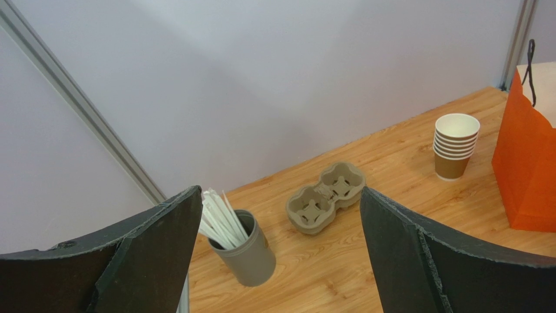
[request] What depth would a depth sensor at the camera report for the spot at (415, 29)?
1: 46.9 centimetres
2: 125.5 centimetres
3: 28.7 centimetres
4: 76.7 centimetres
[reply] 4
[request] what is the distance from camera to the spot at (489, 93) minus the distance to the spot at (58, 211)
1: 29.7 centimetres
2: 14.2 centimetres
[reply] 1
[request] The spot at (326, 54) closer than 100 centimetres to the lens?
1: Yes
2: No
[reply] 1
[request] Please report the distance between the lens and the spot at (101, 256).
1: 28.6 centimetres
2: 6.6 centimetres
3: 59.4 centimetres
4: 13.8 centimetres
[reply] 2
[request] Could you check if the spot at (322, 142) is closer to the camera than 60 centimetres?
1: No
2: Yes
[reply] 1
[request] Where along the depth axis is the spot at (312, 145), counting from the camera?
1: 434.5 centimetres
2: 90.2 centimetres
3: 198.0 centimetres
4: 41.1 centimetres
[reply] 2
